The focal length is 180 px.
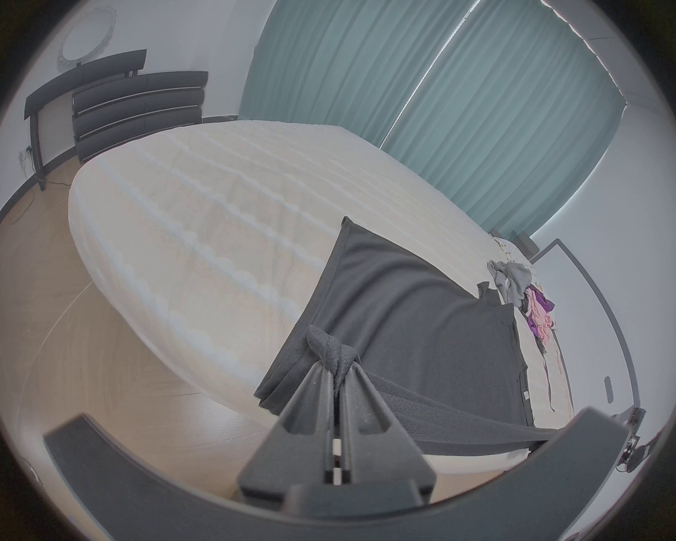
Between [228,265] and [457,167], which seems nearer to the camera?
[228,265]

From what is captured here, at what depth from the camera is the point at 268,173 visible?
32.2 centimetres

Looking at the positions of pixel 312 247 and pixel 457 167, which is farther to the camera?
pixel 457 167

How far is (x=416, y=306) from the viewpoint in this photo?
0.27 m

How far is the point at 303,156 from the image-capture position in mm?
444

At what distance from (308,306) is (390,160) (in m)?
1.16

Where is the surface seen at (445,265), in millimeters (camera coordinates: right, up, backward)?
(266, 13, -411)

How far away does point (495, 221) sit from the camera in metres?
1.39

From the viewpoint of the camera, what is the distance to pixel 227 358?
0.450 ft

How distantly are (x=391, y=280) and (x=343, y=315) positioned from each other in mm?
111

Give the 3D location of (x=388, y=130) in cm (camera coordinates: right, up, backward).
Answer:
(42.9, 118.7, -128.5)

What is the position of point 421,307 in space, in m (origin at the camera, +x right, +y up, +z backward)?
(0.135, -0.058, -0.275)

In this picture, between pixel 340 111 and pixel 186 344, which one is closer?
pixel 186 344

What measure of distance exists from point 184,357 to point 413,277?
33.7cm

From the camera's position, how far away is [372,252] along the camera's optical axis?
0.979 feet

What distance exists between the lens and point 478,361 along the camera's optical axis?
24.5 centimetres

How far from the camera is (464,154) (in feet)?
3.83

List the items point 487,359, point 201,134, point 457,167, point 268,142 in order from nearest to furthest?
point 487,359 < point 201,134 < point 268,142 < point 457,167

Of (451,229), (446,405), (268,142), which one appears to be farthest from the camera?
(451,229)

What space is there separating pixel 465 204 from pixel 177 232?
1939mm

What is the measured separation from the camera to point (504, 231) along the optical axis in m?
1.42

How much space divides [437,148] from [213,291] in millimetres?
1771

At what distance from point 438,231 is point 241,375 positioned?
0.62 meters
